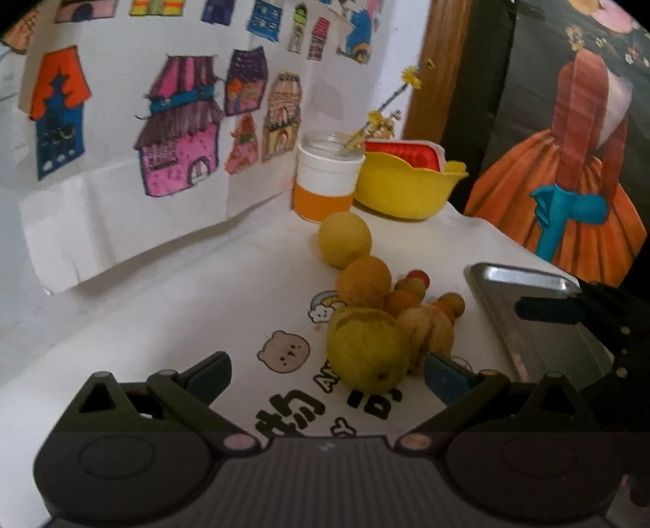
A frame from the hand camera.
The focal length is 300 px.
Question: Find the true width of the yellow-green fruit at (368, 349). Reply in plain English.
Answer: roughly 0.051 m

